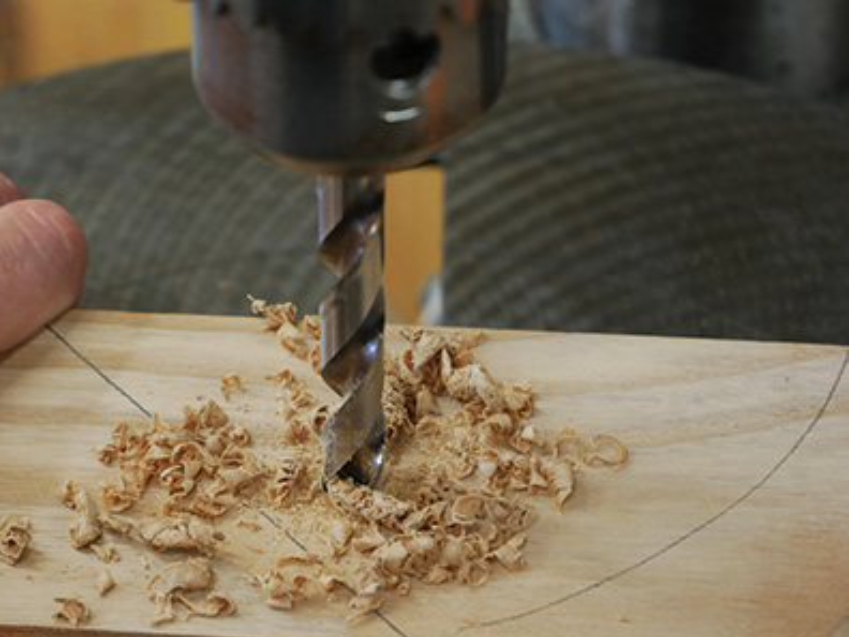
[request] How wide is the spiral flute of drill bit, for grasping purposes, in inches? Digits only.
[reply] 0.5
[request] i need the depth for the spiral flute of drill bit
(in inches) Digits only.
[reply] 15.3
